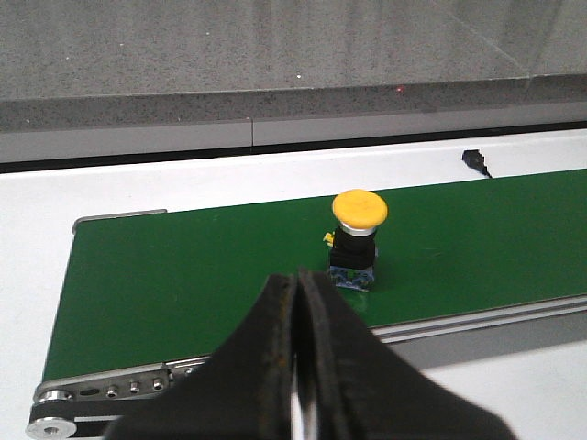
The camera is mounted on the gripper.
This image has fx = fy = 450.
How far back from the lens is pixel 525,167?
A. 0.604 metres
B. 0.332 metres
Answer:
A. 0.604 metres
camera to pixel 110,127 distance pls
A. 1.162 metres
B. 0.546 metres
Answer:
B. 0.546 metres
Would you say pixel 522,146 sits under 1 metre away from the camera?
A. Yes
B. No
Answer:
A. Yes
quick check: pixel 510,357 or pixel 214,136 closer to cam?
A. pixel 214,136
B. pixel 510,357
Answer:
B. pixel 510,357
